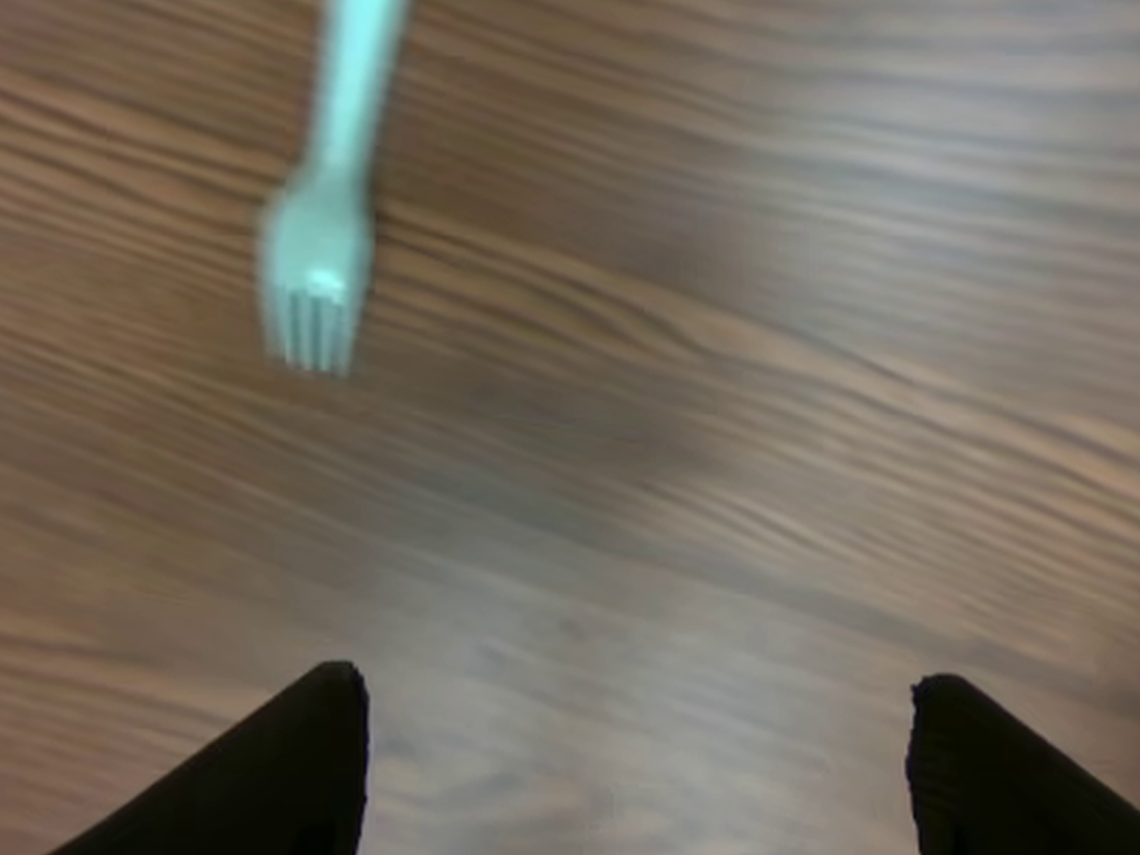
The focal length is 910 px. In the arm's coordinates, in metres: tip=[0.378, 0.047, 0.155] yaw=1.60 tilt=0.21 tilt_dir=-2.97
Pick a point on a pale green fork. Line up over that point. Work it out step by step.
Pale green fork: at (317, 236)
Spot straight below the gripper: (664, 366)
Gap right in the image ~ -0.092 m
Gap up in the image ~ 0.035 m
Image right, in the arm's axes = (cos(yaw), sin(yaw)) = (cos(1.60), sin(1.60)) = (-0.029, 1.000)
Image up, in the arm's axes = (-sin(yaw), cos(yaw)) = (-1.000, -0.029)
Move = gap right * image right + gap up * image up = -0.092 * (-0.029, 1.000) + 0.035 * (-1.000, -0.029) = (-0.032, -0.093) m
New position = tip + move = (0.378, 0.047) + (-0.032, -0.093) = (0.346, -0.046) m
Length of the move = sqrt((-0.032)**2 + (-0.093)**2) = 0.098 m
Already lined up (within 0.02 m)? 0.098 >= 0.02, so no
